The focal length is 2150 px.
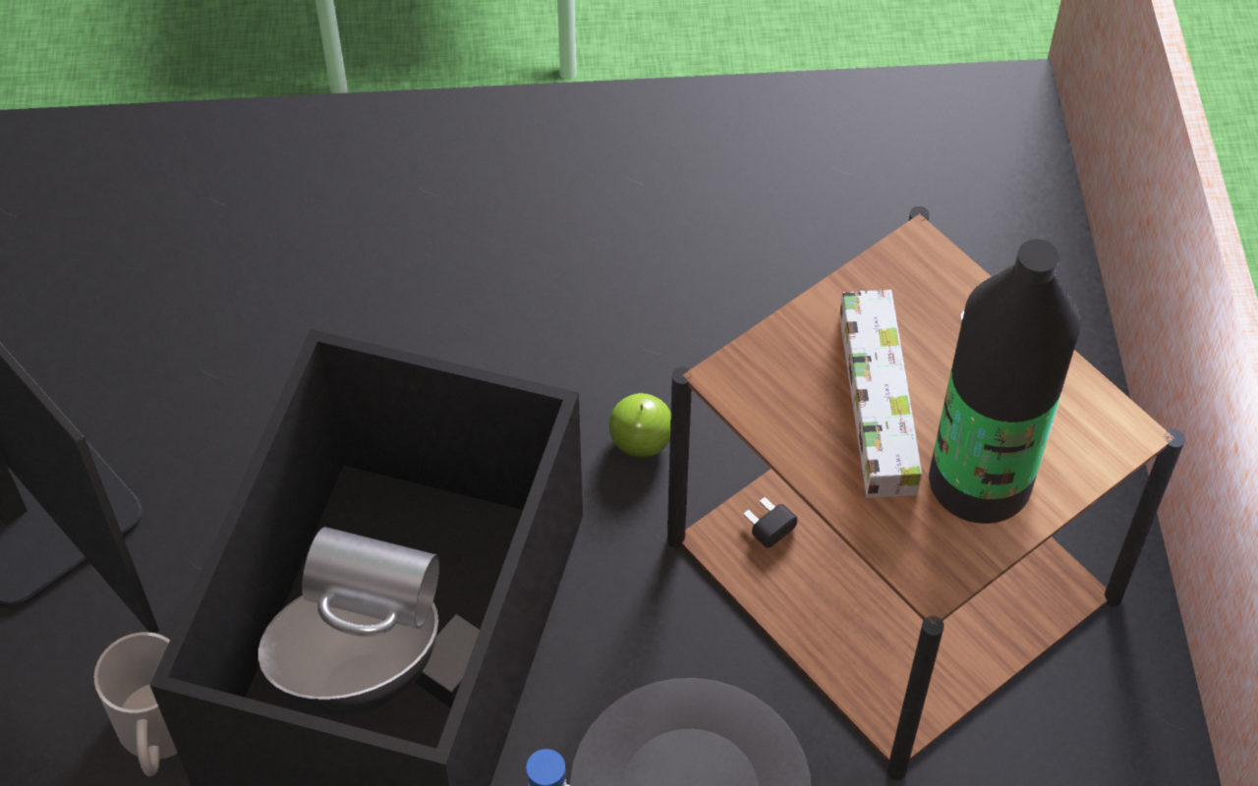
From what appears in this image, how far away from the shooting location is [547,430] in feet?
6.587

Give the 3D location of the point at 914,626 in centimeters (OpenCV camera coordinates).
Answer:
(27.4, 22.4, 206.6)

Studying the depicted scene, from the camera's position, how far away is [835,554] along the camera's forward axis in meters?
2.110

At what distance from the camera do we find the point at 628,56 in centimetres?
361.4

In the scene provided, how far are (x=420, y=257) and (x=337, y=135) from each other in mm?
201

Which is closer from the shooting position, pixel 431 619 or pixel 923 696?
pixel 923 696

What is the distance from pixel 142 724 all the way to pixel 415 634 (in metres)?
0.262

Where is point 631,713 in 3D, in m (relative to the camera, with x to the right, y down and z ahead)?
(0.002, 0.299, 2.009)

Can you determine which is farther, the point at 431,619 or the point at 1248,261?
the point at 1248,261

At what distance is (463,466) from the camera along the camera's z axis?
2106mm

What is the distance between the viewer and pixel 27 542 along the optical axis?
6.936 feet

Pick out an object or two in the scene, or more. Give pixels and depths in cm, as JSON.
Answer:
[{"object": "charger", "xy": [771, 523], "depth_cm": 210.4}, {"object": "mug", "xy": [133, 691], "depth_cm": 202.8}]

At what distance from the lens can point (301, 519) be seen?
2.072 metres

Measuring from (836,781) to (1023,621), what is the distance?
9.77 inches

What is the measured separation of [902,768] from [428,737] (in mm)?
438

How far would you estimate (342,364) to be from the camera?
201.3 cm

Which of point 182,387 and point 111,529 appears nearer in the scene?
point 111,529

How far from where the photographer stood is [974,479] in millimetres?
1753
